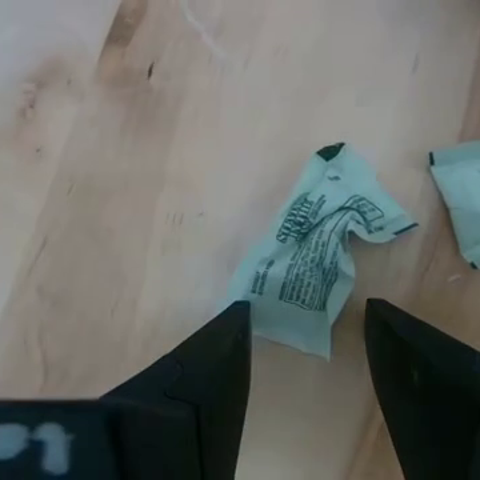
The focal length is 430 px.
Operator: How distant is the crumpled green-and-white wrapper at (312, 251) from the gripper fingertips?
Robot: 0.7 inches.
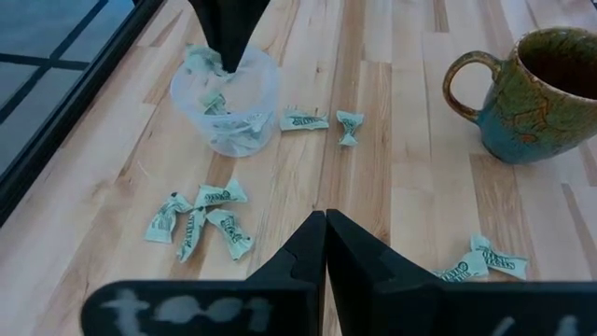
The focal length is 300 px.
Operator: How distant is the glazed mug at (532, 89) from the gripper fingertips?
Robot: 9.8 inches.
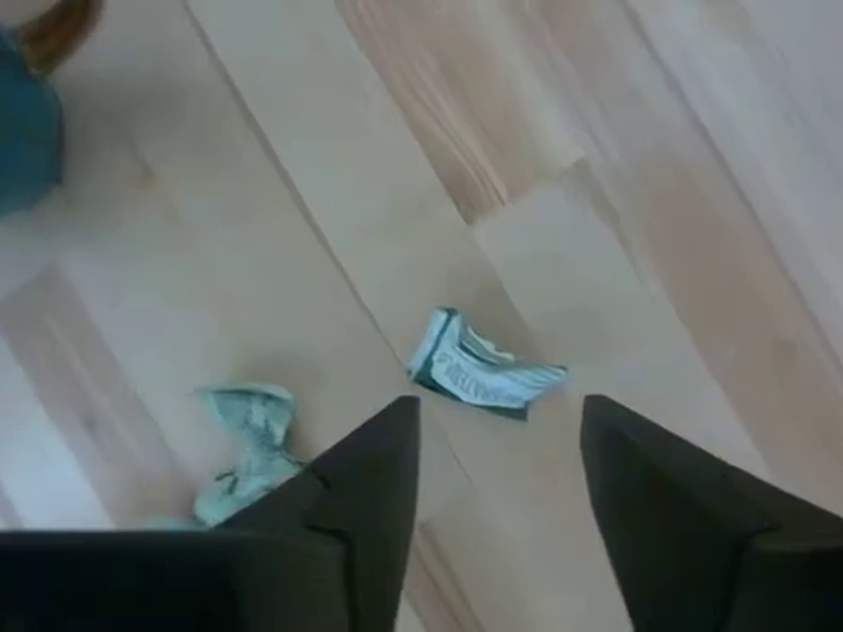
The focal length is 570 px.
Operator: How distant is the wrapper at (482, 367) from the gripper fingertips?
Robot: 2.9 inches.
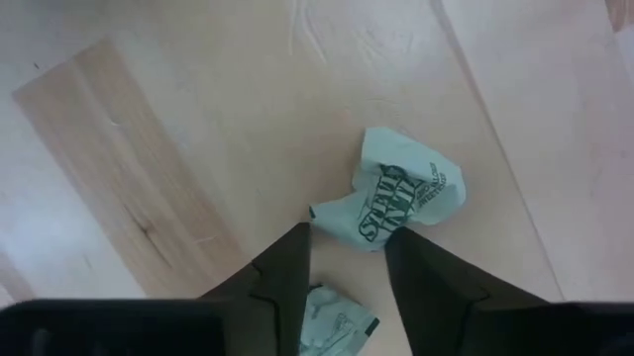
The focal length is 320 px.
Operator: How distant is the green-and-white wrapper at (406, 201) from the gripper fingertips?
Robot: 0.9 inches.
